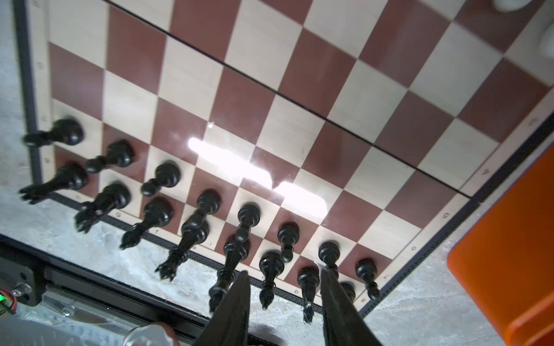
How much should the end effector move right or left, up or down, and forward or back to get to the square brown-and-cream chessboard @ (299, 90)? right: 0.010 metres, up: 0.076 metres, forward: 0.052 metres
